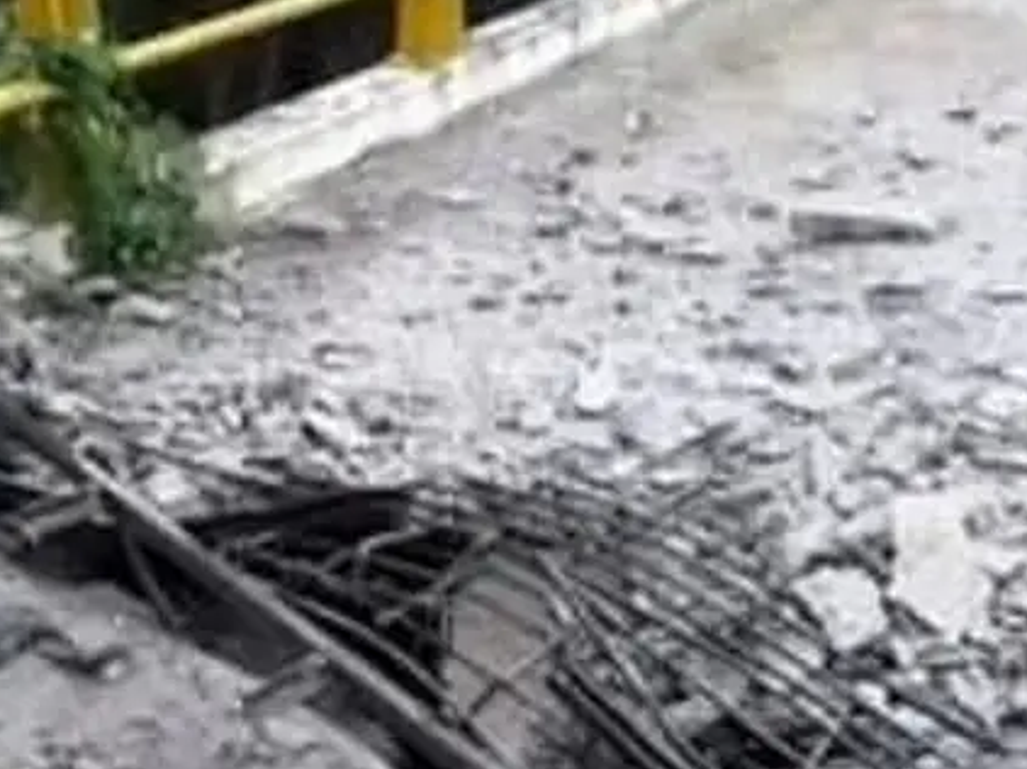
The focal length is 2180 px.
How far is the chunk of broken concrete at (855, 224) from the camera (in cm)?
551.6
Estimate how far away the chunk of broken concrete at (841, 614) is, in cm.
366.2
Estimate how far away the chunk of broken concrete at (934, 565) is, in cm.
372.9
